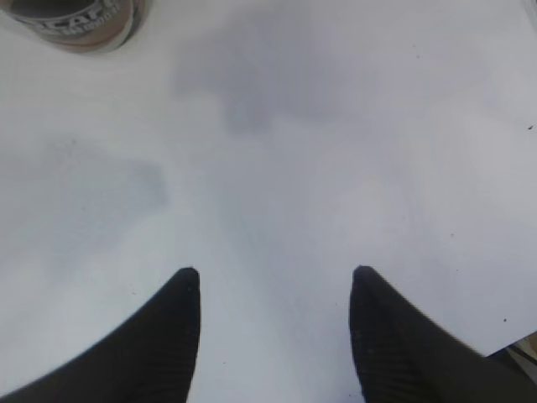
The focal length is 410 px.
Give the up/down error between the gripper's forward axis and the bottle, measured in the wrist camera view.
That's 74mm up, gripper frame.
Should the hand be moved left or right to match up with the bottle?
My answer: left.
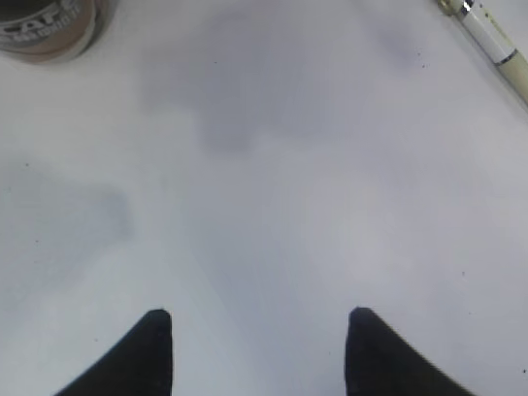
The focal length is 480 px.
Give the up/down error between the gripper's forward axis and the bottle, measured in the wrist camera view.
That's 73mm up, gripper frame.
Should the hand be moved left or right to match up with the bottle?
My answer: left.
